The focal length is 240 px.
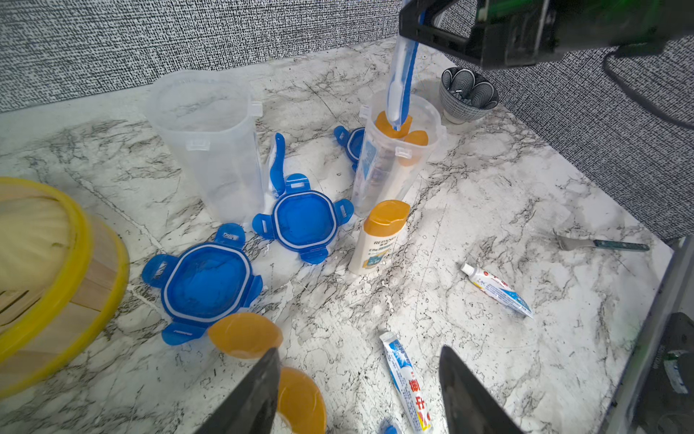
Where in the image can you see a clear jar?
(438, 131)

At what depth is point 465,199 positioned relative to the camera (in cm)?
39.1

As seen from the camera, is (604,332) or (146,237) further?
(604,332)

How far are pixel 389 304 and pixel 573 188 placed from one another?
1.432ft

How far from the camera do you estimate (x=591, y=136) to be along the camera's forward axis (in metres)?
0.514

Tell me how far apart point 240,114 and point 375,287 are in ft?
0.726

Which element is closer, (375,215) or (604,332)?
(375,215)

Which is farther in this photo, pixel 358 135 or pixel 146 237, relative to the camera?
pixel 358 135

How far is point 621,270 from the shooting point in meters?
0.386

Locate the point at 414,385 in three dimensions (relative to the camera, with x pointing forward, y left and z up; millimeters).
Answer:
(230, -57, -146)

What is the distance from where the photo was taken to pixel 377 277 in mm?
299

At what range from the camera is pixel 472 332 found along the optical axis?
291 millimetres

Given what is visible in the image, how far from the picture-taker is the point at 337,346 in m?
0.255

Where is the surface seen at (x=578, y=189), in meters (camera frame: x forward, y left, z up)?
(0.459, -0.425, 0.056)

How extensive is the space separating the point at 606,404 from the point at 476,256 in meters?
0.207

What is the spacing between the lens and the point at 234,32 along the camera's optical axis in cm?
42.9

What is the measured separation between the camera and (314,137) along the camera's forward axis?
1.280ft

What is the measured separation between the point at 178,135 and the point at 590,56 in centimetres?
69.4
